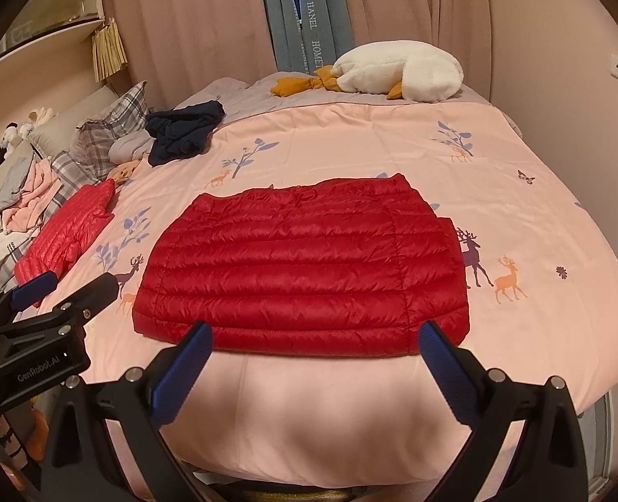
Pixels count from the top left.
Q: Need depth of point [315, 172] from the camera.
a. 35.1 cm b. 53.9 cm
A: b. 53.9 cm
Q: please estimate depth for point [321, 234]
a. 13.9 cm b. 28.3 cm
A: b. 28.3 cm
Q: What depth would a depth sensor at the camera report for point [251, 118]?
a. 477.9 cm b. 74.1 cm c. 256.7 cm d. 137.9 cm
A: b. 74.1 cm
Q: From the camera, how far is point [458, 337]?
a. 38.5 cm b. 22.0 cm c. 12.6 cm
A: b. 22.0 cm
